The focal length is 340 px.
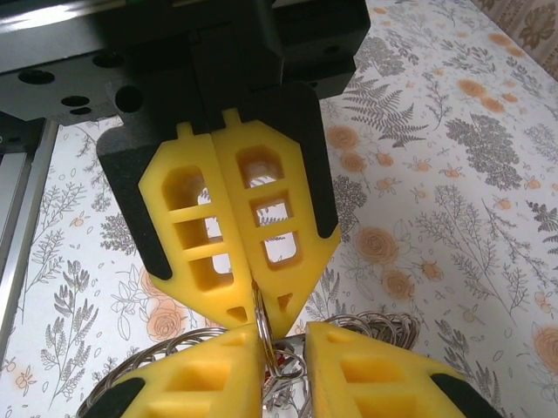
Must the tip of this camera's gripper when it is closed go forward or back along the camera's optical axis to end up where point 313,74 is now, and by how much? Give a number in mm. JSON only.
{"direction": "forward", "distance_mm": 26}

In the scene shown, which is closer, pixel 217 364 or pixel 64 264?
pixel 217 364

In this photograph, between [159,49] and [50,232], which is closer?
[159,49]

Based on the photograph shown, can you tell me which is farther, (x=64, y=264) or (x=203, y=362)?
(x=64, y=264)

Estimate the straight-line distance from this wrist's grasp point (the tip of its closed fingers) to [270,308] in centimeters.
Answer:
0.9

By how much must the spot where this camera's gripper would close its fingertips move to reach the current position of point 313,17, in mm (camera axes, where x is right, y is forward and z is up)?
(8, 4, 91)

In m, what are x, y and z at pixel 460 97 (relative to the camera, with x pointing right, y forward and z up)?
(0.254, 0.478, 0.158)

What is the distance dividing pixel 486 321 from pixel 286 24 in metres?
0.30

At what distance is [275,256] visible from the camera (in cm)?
30.7

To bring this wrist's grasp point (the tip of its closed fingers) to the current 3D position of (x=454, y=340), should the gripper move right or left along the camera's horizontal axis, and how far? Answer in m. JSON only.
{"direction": "right", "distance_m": 0.142}

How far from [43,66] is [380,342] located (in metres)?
0.10

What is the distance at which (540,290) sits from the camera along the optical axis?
0.31 meters

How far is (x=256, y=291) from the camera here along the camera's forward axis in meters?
0.10

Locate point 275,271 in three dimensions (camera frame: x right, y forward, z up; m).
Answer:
(-0.002, 0.094, -0.017)

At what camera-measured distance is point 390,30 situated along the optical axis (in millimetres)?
573

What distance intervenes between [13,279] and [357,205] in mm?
315

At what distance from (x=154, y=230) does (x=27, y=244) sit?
288 millimetres

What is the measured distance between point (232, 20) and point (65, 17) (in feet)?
0.11

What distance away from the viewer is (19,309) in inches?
10.41

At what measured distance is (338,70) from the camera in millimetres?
119

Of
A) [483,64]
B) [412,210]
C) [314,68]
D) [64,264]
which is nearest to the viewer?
[314,68]

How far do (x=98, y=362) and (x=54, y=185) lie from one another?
18.5cm

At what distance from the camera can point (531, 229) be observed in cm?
35.3

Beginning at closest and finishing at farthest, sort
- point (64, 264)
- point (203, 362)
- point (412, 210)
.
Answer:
point (203, 362) → point (64, 264) → point (412, 210)

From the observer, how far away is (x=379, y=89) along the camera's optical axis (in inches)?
18.59

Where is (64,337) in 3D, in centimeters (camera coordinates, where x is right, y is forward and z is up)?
(-16.5, 25.6, -9.8)

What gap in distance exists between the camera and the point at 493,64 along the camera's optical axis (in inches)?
21.23
